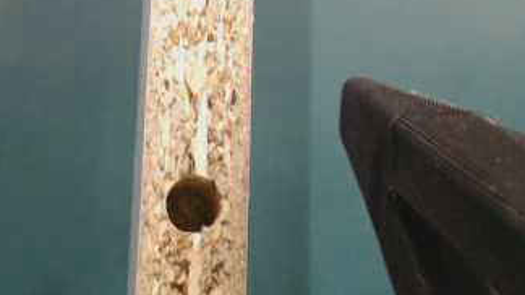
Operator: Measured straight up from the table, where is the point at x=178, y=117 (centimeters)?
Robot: 5.1
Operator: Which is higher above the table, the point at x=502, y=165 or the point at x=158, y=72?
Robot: point at x=502, y=165
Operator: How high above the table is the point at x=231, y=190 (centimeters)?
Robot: 5.0
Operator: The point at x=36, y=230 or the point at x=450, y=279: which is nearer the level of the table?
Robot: point at x=36, y=230
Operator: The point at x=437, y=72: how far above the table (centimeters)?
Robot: 0.0
